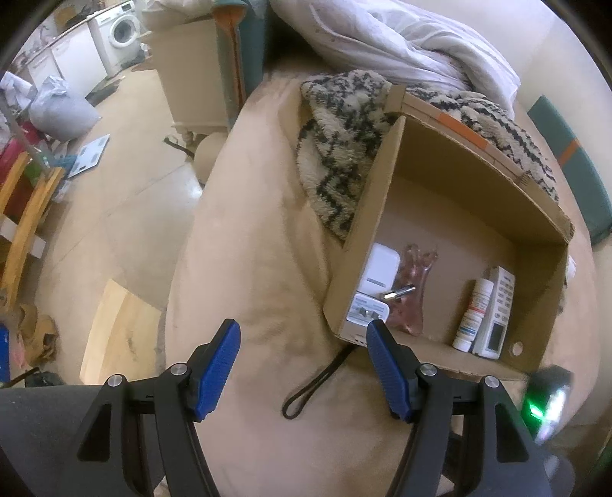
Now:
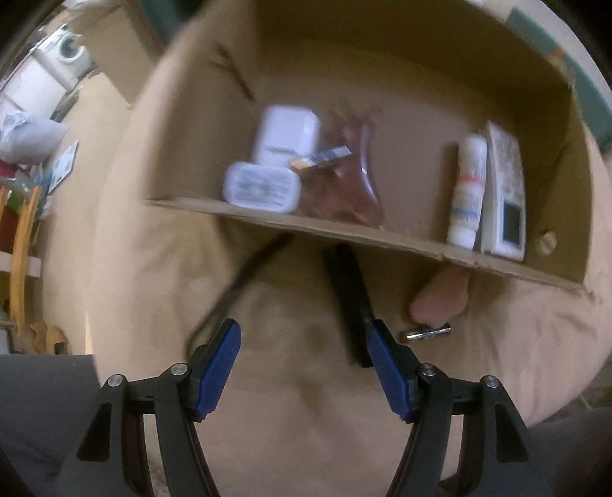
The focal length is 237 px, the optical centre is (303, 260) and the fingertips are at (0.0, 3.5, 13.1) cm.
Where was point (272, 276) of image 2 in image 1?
[353, 362]
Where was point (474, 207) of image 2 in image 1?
[474, 327]
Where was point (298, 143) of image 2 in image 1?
[387, 279]
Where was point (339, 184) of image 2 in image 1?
[402, 309]
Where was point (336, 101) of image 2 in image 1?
[410, 244]
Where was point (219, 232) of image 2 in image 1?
[321, 327]
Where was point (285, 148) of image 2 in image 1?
[378, 281]
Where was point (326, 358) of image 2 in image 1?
[375, 412]
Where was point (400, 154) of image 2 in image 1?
[440, 289]
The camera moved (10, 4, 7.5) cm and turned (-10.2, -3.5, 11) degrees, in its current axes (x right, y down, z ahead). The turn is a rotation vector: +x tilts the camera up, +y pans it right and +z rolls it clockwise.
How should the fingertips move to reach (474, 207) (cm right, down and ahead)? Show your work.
Same point in image 1: (474, 327)
Lens distortion: too large to triangulate
Depth by eye: about 14.0 cm
Right of the camera: about 12.8 cm
Down from the camera: about -3.9 cm
From the fingertips = (right, down, depth) - fingertips = (12.8, -3.9, 14.0) - (0.0, 3.5, 13.1) = (12.8, -7.4, 0.9) cm
Between the fingers? no
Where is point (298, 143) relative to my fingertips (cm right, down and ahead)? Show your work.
Same point in image 1: (387, 279)
Lens distortion: small
With the camera's turn undone = (387, 279) rotated by (10.2, 3.5, -11) degrees = (402, 219)
Parallax in x = 402 - 298 = 104 px
Pixels from centre = 402 - 303 = 99 px
Depth = (focal length * move right - pixels from centre * move ahead) / parallax = (237 * 10 - 99 * 7.5) / 104 = (2370 - 742.5) / 104 = 1627.5 / 104 = 15.6 cm
Right of the camera: about -0.3 cm
Down from the camera: about -8.4 cm
From the fingertips = (right, down, depth) - fingertips = (-0.3, -8.4, 15.6) - (0.0, 3.5, 13.1) = (-0.3, -11.9, 2.5) cm
Between the fingers? no
